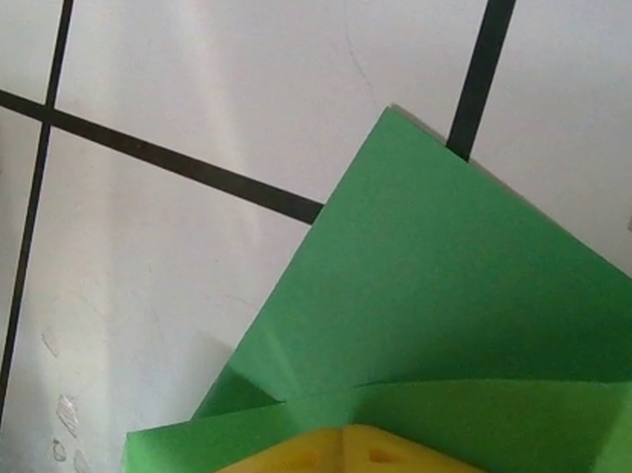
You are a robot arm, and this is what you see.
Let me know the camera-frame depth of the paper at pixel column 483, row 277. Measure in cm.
About 8.1 centimetres
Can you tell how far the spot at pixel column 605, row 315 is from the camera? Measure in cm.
About 7.3 centimetres
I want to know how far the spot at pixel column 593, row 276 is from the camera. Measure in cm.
About 7.4 centimetres
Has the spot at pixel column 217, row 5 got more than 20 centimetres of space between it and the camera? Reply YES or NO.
NO
